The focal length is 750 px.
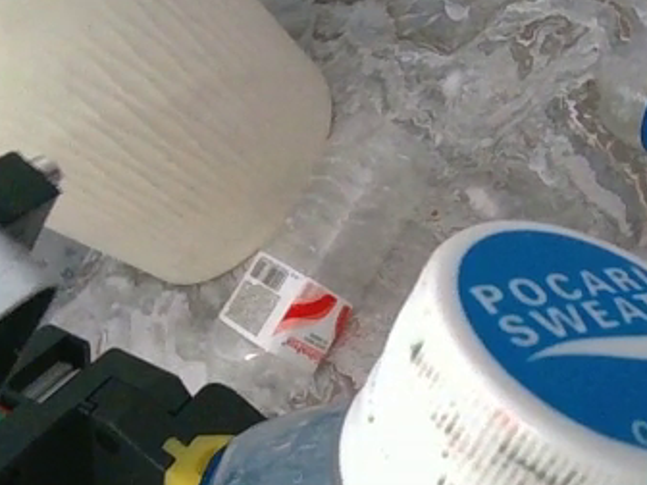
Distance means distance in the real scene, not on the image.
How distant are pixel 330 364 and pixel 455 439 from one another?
41.7 cm

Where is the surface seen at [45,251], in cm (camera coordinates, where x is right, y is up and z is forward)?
(-27.7, -1.1, 78.6)

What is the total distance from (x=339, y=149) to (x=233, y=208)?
0.307 feet

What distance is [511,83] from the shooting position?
1.592ft

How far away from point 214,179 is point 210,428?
1.244 ft

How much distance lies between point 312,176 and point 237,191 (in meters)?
0.07

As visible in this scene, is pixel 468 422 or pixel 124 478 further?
pixel 124 478

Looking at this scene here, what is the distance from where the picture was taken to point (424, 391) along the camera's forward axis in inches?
2.36

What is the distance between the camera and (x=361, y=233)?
18.40 inches

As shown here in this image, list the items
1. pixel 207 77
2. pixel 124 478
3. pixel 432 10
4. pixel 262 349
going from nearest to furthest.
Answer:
pixel 124 478
pixel 262 349
pixel 207 77
pixel 432 10

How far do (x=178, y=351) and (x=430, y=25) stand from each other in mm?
311

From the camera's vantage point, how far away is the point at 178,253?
0.55 metres

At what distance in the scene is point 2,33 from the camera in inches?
16.72

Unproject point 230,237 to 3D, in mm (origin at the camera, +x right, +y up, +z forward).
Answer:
(-66, 2, 552)

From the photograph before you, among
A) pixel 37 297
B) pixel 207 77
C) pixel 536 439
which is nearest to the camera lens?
pixel 536 439

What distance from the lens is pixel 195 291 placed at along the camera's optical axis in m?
0.61

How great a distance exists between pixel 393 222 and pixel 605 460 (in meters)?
0.43

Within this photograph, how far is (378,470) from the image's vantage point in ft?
0.21

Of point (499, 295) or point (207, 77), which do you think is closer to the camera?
point (499, 295)

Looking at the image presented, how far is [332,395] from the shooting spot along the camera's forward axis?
17.93 inches

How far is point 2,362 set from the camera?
125mm

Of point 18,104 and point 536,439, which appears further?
point 18,104

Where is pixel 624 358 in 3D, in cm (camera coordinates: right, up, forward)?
(2.6, -1.0, 6.2)
